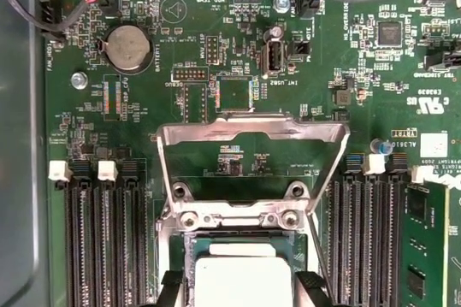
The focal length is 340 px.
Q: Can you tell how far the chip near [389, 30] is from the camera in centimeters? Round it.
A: Relative to the camera, the chip near [389, 30] sits at a depth of 16 cm.
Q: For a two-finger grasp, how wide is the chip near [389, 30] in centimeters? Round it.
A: The chip near [389, 30] has a width of 1 cm.
